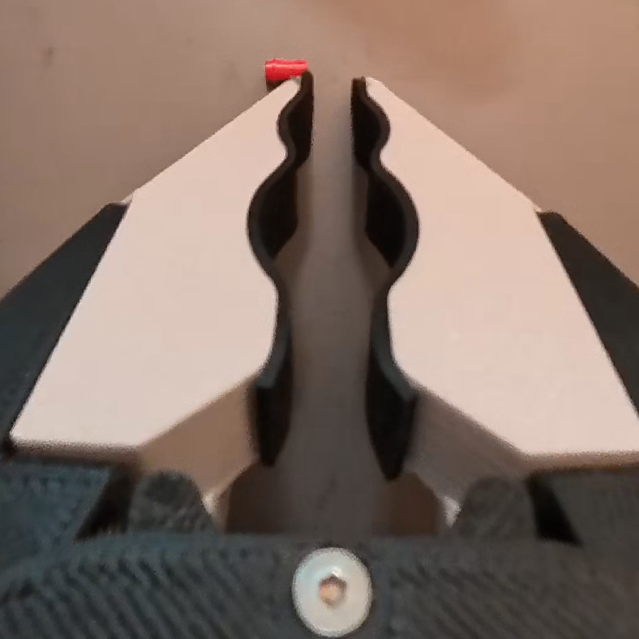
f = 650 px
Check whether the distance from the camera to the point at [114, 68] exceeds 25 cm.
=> No.
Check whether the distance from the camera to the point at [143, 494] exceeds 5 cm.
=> Yes.
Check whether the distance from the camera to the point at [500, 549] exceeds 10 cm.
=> No.
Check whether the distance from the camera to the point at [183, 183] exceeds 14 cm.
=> No.
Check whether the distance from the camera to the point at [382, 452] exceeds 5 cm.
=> Yes.
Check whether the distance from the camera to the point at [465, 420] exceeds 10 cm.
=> No.
